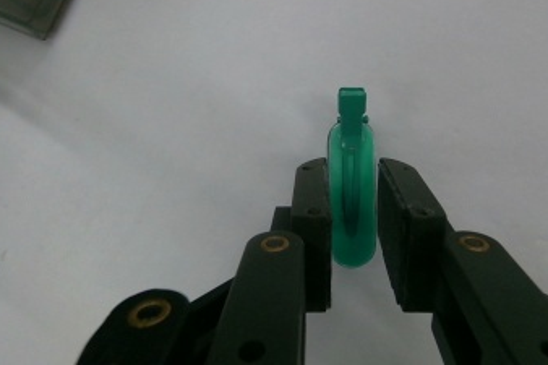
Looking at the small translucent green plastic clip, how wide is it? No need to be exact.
I'd say 0.01m.
